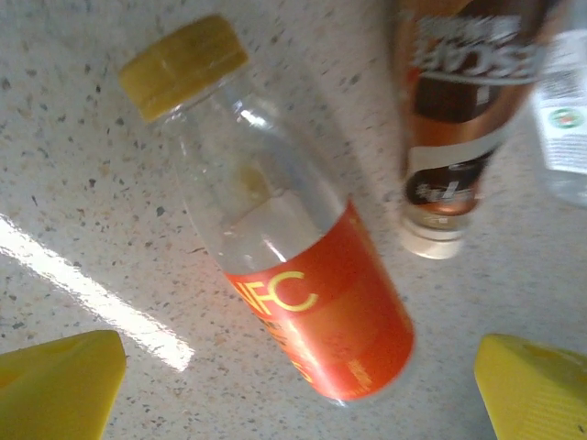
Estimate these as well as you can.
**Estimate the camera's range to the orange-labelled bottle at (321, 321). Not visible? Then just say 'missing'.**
12.7 cm

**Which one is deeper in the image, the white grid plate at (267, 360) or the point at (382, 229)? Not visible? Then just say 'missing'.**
missing

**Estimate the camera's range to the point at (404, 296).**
22.4 cm

